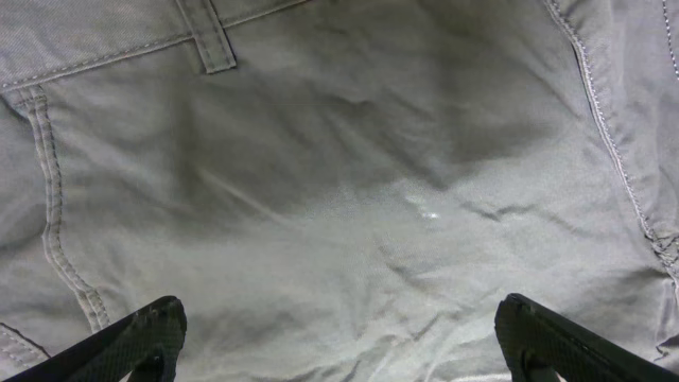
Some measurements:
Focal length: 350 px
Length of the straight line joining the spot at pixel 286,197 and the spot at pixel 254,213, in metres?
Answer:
About 0.016 metres, straight-line.
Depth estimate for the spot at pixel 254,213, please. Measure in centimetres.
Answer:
15.0 centimetres or so.
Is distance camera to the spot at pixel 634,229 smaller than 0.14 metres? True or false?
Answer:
False
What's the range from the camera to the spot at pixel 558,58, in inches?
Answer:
Estimated at 5.7 inches.
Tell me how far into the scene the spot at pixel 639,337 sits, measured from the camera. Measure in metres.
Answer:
Roughly 0.207 metres.
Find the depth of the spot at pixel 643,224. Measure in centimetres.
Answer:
Looks like 17.9 centimetres.
